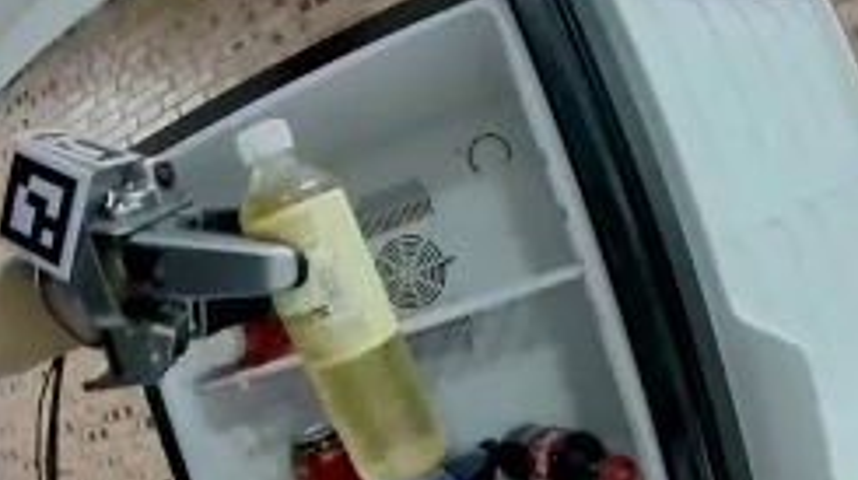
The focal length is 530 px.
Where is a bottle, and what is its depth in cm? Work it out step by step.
Location: (337, 313)
Edges: (285, 326), (383, 286)
Apparent size = √((383 − 285)² + (326 − 286)²) = 106 px
Real size ≈ 5.6 cm
Depth = focal length × real size ÷ apparent size = 530 × 5.6 ÷ 106 = 28.0 cm
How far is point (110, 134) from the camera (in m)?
1.909
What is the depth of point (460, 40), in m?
0.422
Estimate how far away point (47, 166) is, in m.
0.231
